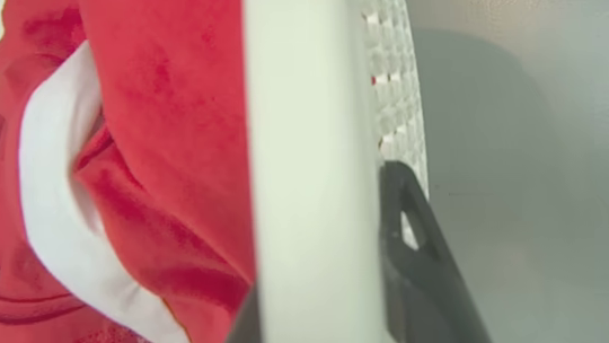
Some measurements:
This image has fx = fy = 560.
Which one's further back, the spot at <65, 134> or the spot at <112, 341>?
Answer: The spot at <112, 341>
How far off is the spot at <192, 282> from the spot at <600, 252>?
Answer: 12.8 centimeters
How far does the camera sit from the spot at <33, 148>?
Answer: 15.0 centimeters
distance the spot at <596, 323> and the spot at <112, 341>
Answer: 15.9 centimeters
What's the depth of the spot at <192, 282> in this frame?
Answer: 14.2 centimeters
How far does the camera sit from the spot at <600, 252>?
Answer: 17.2 centimeters
